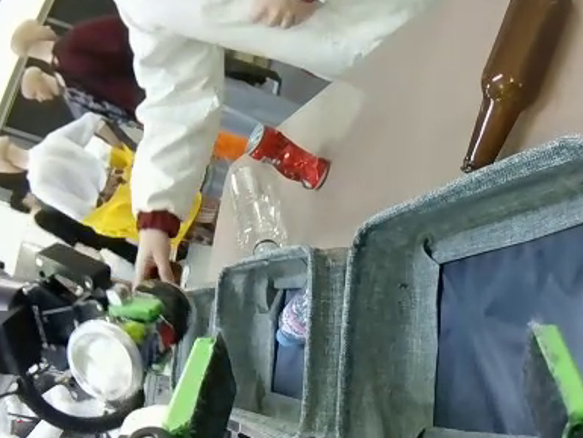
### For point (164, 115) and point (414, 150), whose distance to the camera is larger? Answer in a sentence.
From the camera's viewpoint, the farther of point (164, 115) and point (414, 150) is point (164, 115).

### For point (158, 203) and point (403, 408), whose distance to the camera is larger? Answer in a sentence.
From the camera's viewpoint, the farther of point (158, 203) and point (403, 408) is point (158, 203).

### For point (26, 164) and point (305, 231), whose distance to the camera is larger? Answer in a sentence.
From the camera's viewpoint, the farther of point (26, 164) and point (305, 231) is point (26, 164).

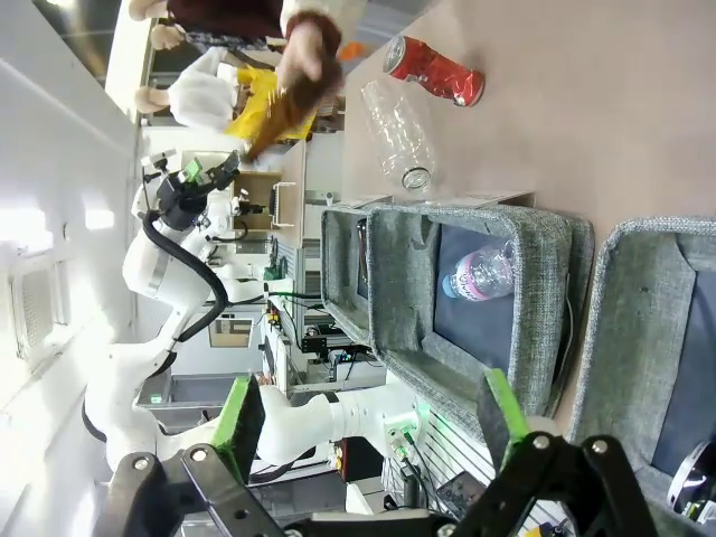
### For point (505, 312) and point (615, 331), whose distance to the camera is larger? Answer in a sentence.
From the camera's viewpoint, the farther of point (505, 312) and point (615, 331) is point (505, 312).

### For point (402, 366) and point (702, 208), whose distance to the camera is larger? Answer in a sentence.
From the camera's viewpoint, the farther of point (402, 366) and point (702, 208) is point (402, 366).

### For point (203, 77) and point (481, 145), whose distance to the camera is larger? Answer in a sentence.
From the camera's viewpoint, the farther of point (203, 77) and point (481, 145) is point (203, 77).

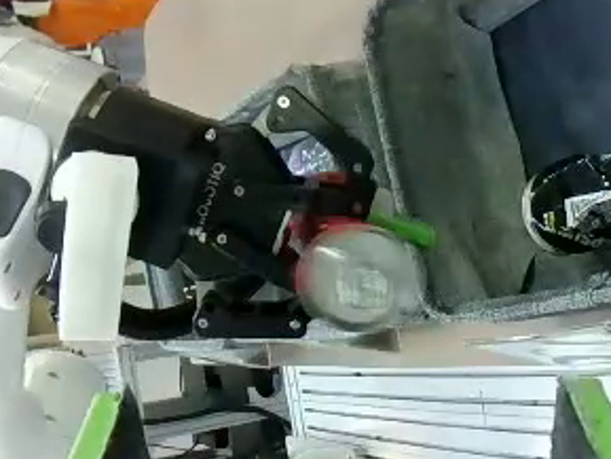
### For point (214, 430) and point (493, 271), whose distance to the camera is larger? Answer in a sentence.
From the camera's viewpoint, the farther of point (214, 430) and point (493, 271) is point (214, 430).

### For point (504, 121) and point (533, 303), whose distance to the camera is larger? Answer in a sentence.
From the camera's viewpoint, the farther of point (504, 121) and point (533, 303) is point (504, 121).

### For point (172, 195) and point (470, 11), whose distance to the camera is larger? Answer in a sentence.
From the camera's viewpoint, the farther of point (172, 195) and point (470, 11) is point (470, 11).

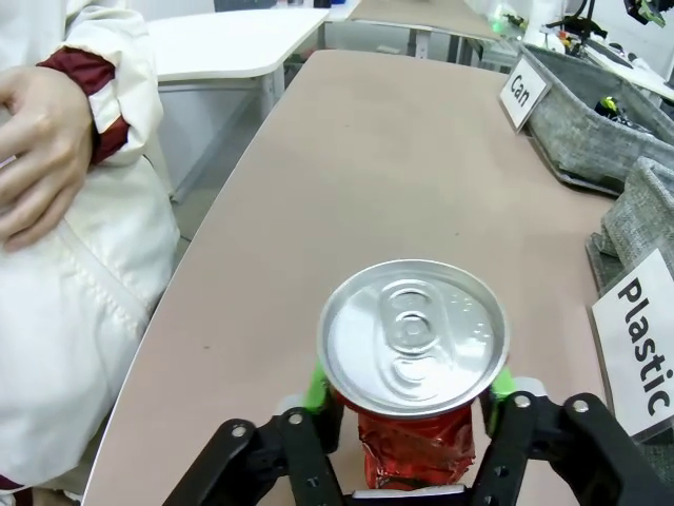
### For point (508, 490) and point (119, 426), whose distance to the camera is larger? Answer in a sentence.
From the camera's viewpoint, the farther of point (508, 490) and point (119, 426) is point (119, 426).

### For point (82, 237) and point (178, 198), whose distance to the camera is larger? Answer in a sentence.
From the camera's viewpoint, the farther of point (82, 237) and point (178, 198) is point (178, 198).

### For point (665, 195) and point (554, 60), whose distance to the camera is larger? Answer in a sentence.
From the camera's viewpoint, the farther of point (665, 195) and point (554, 60) is point (554, 60).

